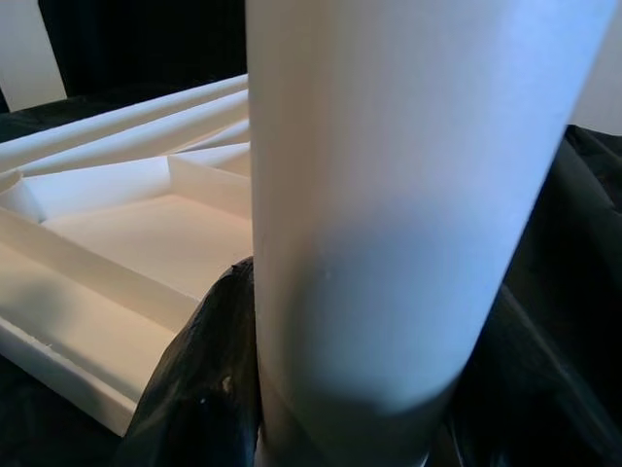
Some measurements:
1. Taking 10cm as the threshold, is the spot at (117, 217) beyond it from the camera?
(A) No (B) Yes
(B)
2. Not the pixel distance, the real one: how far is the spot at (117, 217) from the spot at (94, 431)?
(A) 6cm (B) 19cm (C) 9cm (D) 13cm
(D)
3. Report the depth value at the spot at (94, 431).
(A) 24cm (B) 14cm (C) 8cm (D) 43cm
(B)
